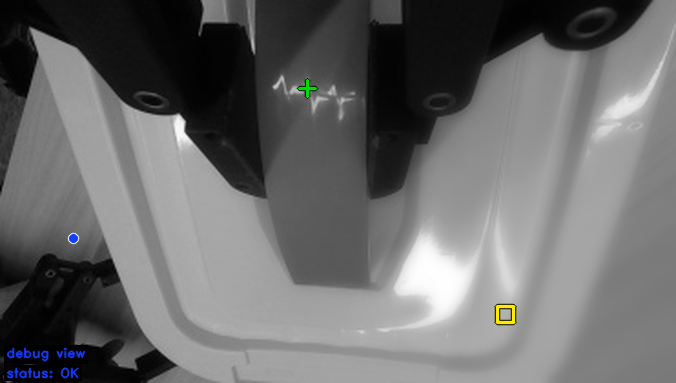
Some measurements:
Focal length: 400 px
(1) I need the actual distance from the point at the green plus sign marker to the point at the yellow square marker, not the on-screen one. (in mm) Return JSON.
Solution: {"result_mm": 112}
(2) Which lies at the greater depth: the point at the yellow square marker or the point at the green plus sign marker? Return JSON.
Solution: {"result": "point at the yellow square marker"}
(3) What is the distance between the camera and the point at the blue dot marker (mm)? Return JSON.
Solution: {"result_mm": 336}
